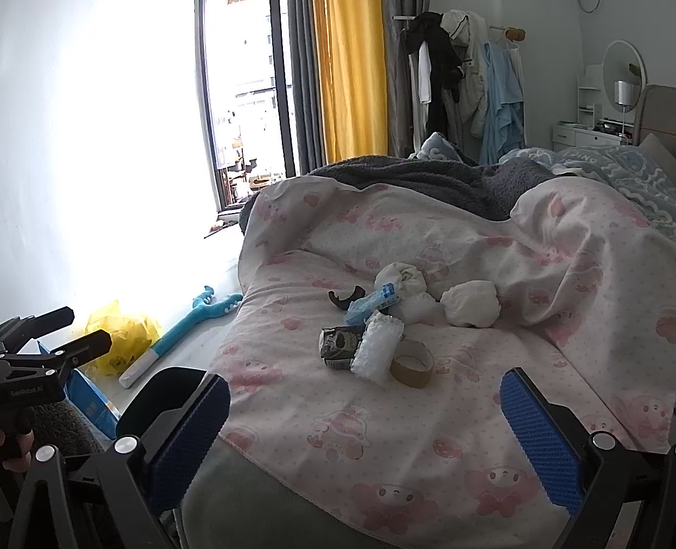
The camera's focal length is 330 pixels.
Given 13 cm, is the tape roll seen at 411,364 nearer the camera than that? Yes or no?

no

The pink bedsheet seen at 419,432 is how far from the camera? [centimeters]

About 25.7 cm.

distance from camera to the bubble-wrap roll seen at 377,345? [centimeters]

Somewhere near 31.4 cm.

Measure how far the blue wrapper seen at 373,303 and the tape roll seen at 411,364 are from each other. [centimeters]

It comes to 10.1 cm.

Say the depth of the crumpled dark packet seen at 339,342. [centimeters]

Roughly 34.9 cm.

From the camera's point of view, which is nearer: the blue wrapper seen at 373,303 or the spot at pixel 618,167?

The blue wrapper seen at 373,303, I think.

